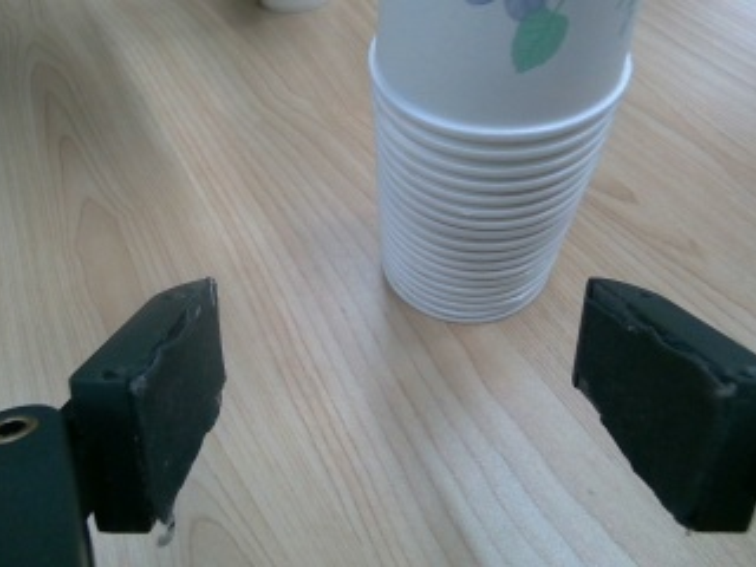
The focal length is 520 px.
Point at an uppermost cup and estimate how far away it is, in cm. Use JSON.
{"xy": [499, 64], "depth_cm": 11.5}
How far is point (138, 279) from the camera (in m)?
0.23
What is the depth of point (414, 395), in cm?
19.1
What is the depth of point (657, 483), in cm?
7.7
